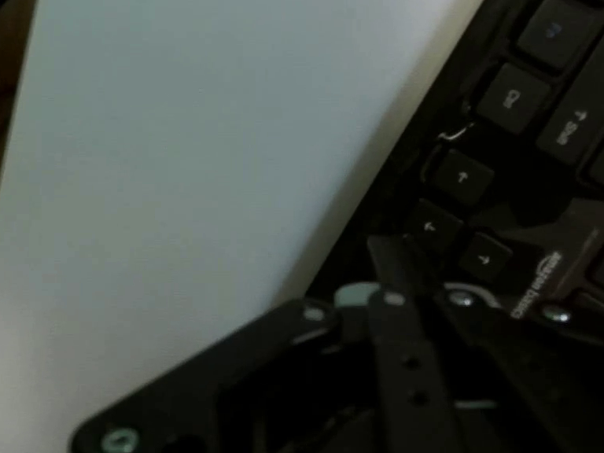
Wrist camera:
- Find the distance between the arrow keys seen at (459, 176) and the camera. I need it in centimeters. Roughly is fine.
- Somewhere near 19 cm.
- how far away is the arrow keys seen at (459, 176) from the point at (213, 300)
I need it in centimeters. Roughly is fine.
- That's roughly 10 cm.
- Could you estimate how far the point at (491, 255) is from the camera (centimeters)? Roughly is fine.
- I'd estimate 19 cm.
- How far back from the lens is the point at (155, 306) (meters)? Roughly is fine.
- About 0.22 m from the camera.
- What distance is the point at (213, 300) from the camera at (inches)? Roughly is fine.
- I'd estimate 9 in.
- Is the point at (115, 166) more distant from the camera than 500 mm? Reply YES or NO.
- NO
